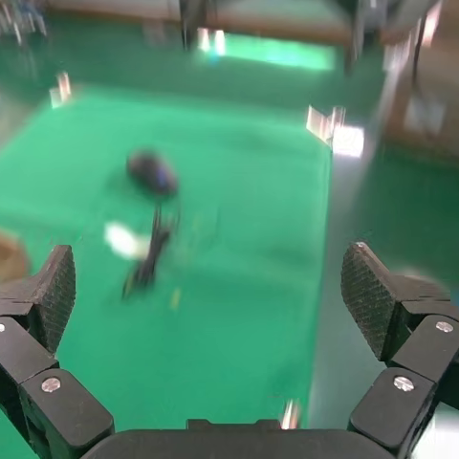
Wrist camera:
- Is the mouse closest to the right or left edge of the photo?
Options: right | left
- left
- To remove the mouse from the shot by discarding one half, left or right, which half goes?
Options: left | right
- left
